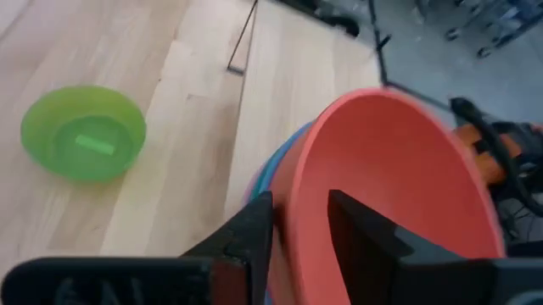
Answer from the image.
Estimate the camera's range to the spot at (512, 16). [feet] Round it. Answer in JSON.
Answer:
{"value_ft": 10}
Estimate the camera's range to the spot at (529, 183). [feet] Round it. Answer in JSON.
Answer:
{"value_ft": 6}
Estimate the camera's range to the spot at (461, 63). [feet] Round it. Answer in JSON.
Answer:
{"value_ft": 10}
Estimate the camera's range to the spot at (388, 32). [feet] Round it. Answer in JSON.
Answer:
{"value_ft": 9}
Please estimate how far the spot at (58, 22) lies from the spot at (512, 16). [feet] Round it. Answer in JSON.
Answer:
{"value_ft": 14}
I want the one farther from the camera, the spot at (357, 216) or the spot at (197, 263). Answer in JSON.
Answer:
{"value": "spot at (357, 216)"}
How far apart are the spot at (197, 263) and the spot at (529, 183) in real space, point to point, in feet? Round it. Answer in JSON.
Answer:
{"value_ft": 8}
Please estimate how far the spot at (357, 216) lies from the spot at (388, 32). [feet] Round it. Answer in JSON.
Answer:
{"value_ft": 10}
